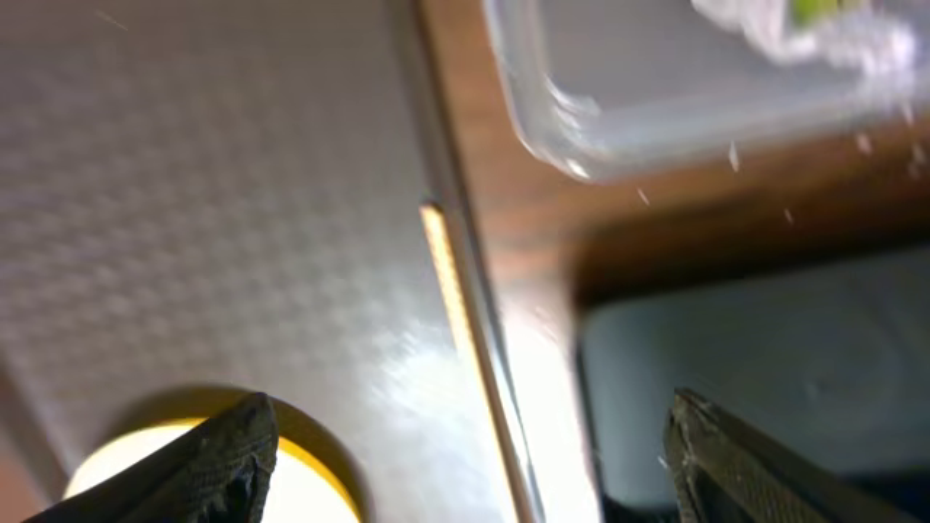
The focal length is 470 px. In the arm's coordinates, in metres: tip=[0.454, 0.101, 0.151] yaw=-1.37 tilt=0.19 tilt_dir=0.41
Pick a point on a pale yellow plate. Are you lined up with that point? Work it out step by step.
Pale yellow plate: at (314, 480)
Spot straight below the gripper: (474, 253)
Offset right in the picture ~ -0.097 m
Offset up in the picture ~ -0.146 m
Picture right, in the arm's axes = (cos(yaw), sin(yaw)) = (cos(-1.37), sin(-1.37)) = (0.199, -0.980)
Picture up, in the arm's axes = (-sin(yaw), cos(yaw)) = (0.980, 0.199)
Move = offset right * picture right + offset up * picture up = -0.097 * (0.199, -0.980) + (-0.146) * (0.980, 0.199) = (-0.162, 0.066) m
Target = tip + move = (0.454, 0.101) + (-0.162, 0.066) = (0.292, 0.167) m
Distance to move = sqrt((-0.162)**2 + 0.066**2) = 0.175 m
Lined up (within 0.02 m)? 0.175 >= 0.02, so no
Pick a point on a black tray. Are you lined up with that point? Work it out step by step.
Black tray: at (756, 379)
Spot straight below the gripper: (474, 253)
Offset right in the picture ~ 0.157 m
Offset up in the picture ~ -0.071 m
Picture right, in the arm's axes = (cos(yaw), sin(yaw)) = (cos(-1.37), sin(-1.37)) = (0.199, -0.980)
Picture up, in the arm's axes = (-sin(yaw), cos(yaw)) = (0.980, 0.199)
Move = offset right * picture right + offset up * picture up = 0.157 * (0.199, -0.980) + (-0.071) * (0.980, 0.199) = (-0.038, -0.168) m
Target = tip + move = (0.454, 0.101) + (-0.038, -0.168) = (0.416, -0.067) m
Distance to move = sqrt((-0.038)**2 + (-0.168)**2) = 0.172 m
Lined up (within 0.02 m)? 0.172 >= 0.02, so no
